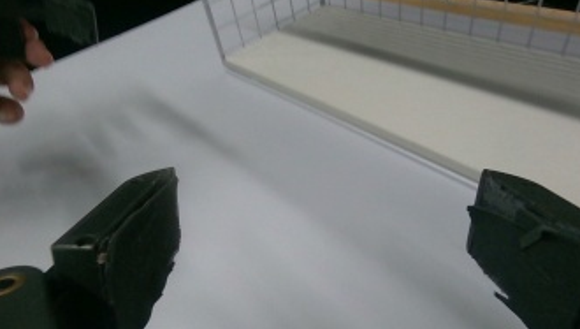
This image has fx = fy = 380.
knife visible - No
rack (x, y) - (x=266, y=16)
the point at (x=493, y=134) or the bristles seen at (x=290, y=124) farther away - Bristles not visible
